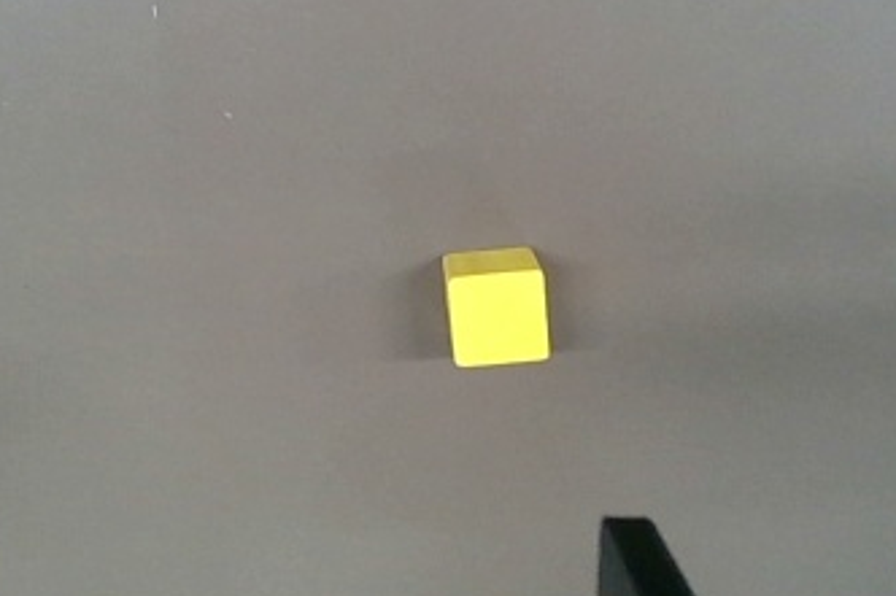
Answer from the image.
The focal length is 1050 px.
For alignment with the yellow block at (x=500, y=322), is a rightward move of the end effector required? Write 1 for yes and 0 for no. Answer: 1
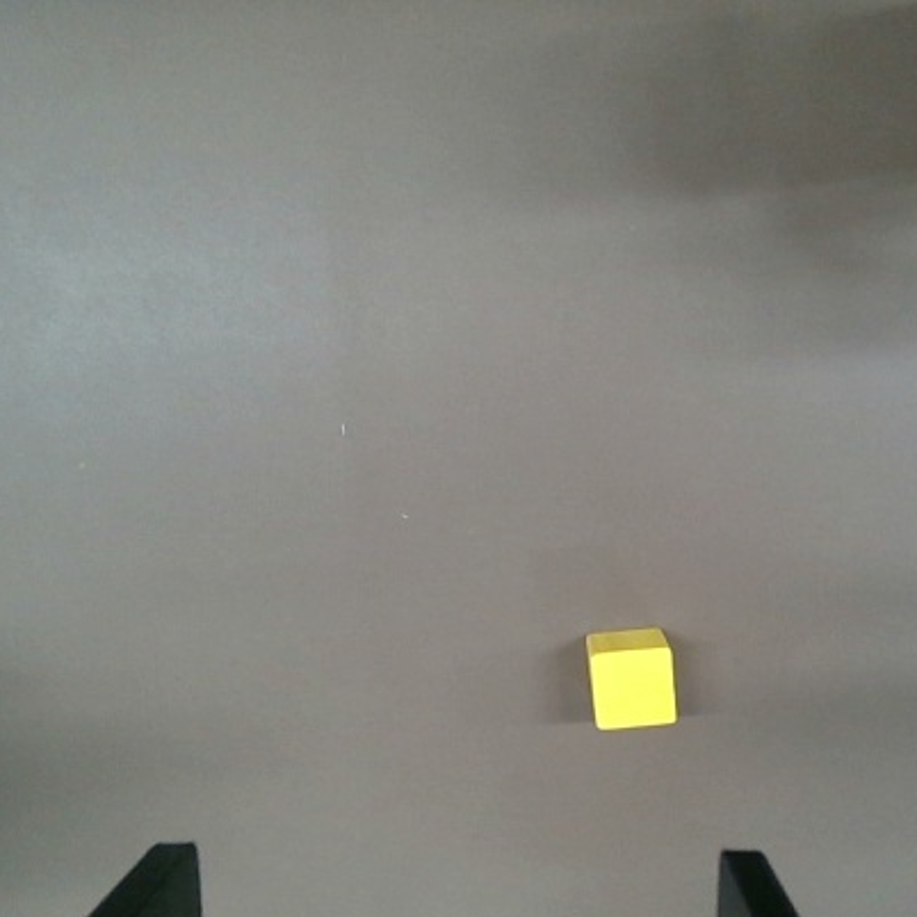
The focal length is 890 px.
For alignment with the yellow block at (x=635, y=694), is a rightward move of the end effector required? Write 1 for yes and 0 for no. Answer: 1
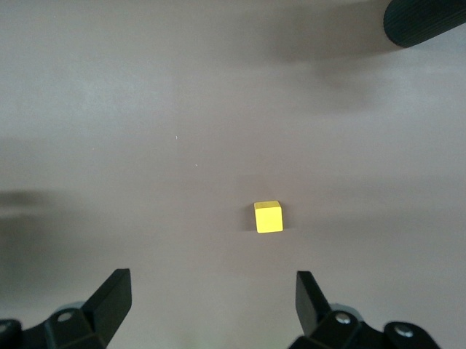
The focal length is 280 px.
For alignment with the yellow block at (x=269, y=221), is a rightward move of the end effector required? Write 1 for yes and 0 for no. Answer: 1
